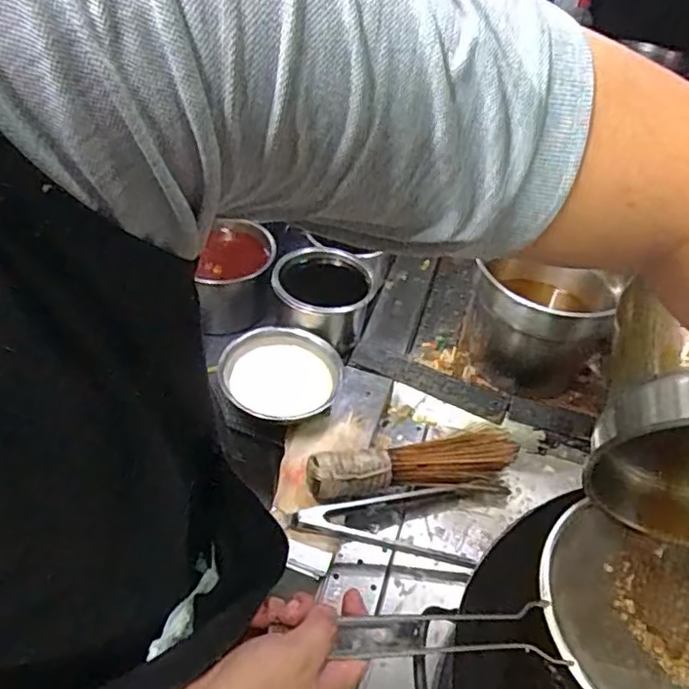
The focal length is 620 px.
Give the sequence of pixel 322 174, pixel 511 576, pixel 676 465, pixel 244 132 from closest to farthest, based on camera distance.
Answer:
pixel 244 132 < pixel 322 174 < pixel 511 576 < pixel 676 465

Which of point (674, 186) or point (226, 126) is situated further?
point (674, 186)

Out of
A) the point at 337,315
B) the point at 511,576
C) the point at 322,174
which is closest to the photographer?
the point at 322,174

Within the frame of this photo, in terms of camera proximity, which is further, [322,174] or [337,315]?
[337,315]

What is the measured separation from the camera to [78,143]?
0.588ft

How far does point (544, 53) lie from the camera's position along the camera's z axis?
0.718 feet

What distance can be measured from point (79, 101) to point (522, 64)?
0.14 m

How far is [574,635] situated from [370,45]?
0.51m

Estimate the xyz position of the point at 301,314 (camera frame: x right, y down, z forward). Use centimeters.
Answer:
(-6.4, -4.4, 90.8)

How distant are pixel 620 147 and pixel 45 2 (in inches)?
7.86

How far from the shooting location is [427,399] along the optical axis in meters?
0.94

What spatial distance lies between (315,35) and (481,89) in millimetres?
64

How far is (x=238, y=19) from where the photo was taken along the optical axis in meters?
0.17

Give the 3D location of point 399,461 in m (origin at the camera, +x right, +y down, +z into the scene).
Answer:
(0.072, 0.152, 0.804)

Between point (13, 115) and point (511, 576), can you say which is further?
point (511, 576)

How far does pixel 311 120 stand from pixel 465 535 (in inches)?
28.08

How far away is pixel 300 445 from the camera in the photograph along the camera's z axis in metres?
0.85

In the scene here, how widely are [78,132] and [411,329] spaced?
89.2cm

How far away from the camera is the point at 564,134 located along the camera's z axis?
0.755ft

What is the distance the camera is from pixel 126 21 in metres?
0.16

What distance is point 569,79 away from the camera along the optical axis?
22.6cm

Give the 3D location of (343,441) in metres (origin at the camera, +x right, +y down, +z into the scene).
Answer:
(-0.002, 0.137, 0.869)

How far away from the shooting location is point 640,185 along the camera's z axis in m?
0.24
